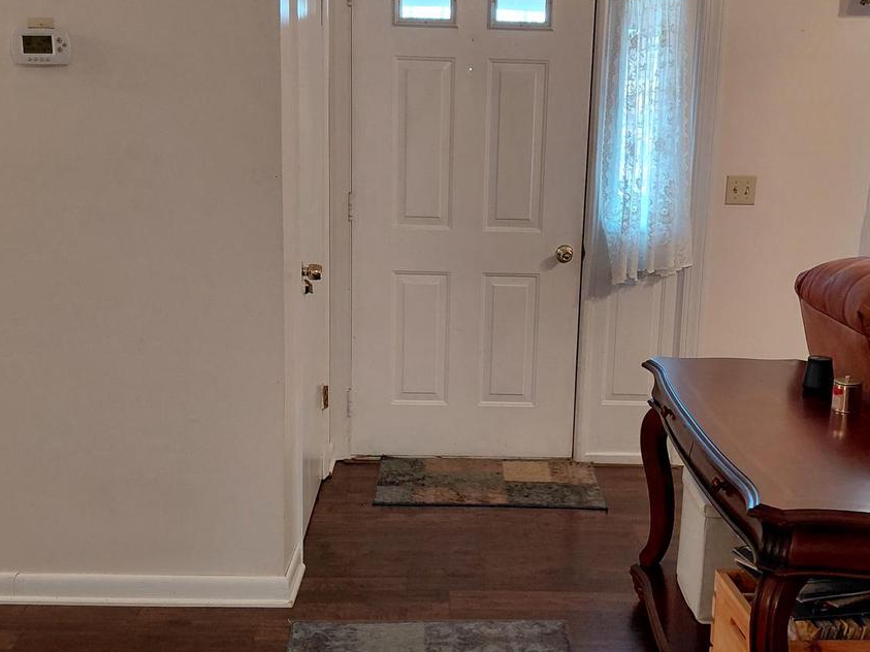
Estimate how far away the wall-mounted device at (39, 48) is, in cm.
297.5
